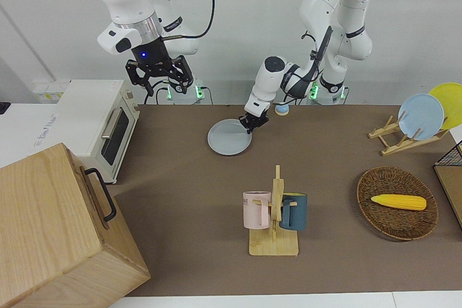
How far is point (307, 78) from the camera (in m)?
0.920
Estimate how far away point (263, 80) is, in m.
0.881
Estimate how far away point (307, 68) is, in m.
0.918
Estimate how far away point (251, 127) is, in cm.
111.4
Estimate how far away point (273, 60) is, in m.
0.873
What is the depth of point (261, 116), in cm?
102.3
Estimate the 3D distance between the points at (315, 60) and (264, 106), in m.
0.235
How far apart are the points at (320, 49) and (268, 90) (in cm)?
22.2
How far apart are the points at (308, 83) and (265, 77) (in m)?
0.162
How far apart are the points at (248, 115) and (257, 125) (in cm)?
9.1
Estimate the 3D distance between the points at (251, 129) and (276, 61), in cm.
32.8
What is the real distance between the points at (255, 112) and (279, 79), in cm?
14.1
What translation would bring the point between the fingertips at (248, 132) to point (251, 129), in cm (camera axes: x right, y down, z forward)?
1.6, -1.2, -3.1
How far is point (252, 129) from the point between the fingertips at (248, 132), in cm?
3.7
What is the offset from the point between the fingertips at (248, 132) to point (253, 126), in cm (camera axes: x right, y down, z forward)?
2.4, -2.0, -4.4
